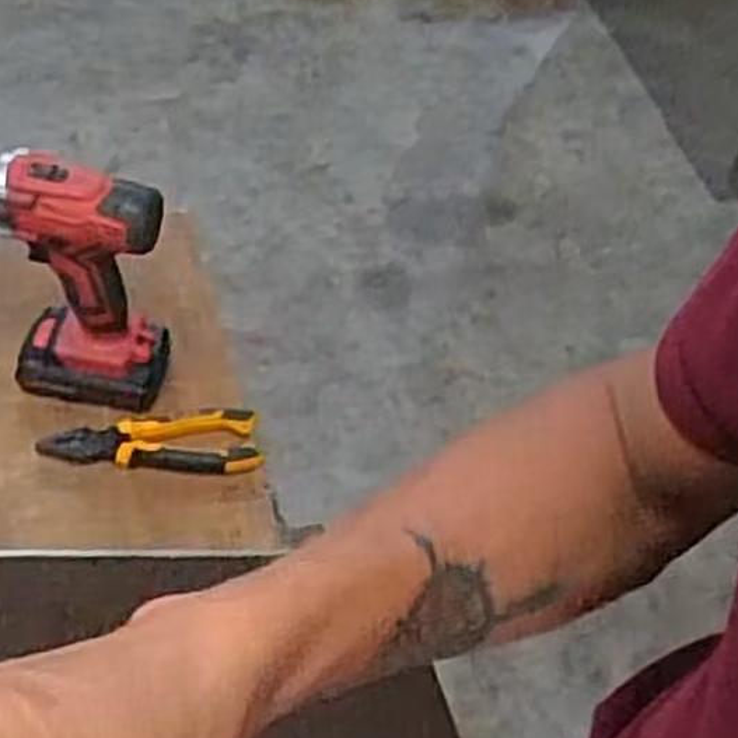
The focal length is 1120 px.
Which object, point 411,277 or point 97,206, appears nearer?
point 97,206

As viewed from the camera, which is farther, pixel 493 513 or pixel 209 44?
pixel 209 44

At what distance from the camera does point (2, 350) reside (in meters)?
0.895

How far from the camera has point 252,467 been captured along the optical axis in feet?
2.774

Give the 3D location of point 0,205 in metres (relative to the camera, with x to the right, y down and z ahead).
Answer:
(-0.248, -0.110, 0.736)

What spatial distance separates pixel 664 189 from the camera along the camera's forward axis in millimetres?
2595

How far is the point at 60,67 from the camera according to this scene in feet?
8.364

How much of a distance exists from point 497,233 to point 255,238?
21.15 inches

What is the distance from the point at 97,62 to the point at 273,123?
1.467 ft

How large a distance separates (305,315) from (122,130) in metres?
0.682

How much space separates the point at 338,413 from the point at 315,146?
755 mm

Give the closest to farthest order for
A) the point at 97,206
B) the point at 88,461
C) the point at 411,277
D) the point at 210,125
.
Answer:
1. the point at 97,206
2. the point at 88,461
3. the point at 411,277
4. the point at 210,125

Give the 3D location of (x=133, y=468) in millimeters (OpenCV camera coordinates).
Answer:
(-177, 75, 837)

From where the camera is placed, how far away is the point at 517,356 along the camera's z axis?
215.1 centimetres

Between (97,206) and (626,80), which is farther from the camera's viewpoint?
(626,80)

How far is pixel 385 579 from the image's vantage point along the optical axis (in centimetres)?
34.4

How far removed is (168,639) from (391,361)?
1.778 meters

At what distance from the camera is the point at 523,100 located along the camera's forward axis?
8.903 feet

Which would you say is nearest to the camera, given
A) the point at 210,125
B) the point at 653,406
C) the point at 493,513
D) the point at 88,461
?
the point at 493,513

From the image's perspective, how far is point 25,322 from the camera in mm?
913

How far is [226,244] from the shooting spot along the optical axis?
216.1 cm

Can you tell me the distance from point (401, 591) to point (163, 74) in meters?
2.403

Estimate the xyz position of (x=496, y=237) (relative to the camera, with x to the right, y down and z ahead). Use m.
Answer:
(0.273, -0.282, 2.392)
